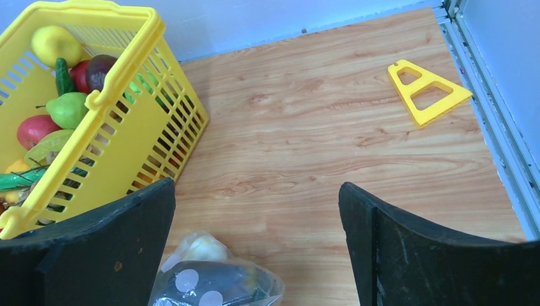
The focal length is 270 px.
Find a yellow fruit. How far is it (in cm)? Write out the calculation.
Location: (55, 44)
Edges: (56, 25), (56, 60)
Size in the image = 60 − 25 = 35 px
True size ≈ 5.9 cm
Depth = focal length × true size / size in the image = 270 × 5.9 / 35 = 45.5 cm
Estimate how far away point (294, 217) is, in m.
0.436
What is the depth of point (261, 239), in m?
0.436
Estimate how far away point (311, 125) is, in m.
0.499
